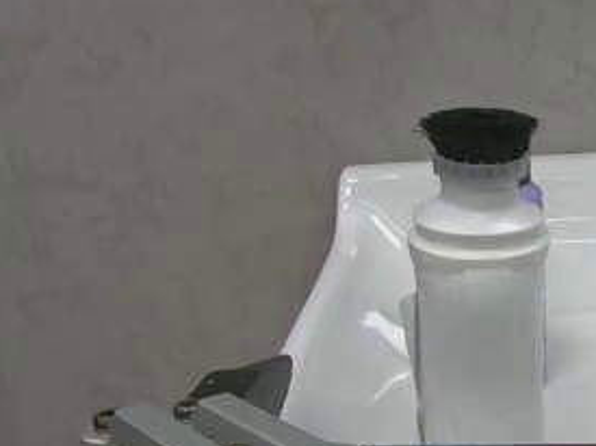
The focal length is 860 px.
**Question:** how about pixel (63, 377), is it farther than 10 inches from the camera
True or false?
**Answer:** true

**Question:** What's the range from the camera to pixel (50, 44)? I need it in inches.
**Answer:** about 21.2 inches

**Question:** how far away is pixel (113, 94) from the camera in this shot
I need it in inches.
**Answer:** about 21.3 inches

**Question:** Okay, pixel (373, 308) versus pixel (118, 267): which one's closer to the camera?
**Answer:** pixel (373, 308)

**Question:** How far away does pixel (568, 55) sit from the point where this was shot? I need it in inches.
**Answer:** about 18.9 inches

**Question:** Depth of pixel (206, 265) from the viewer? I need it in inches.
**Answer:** about 22.2 inches

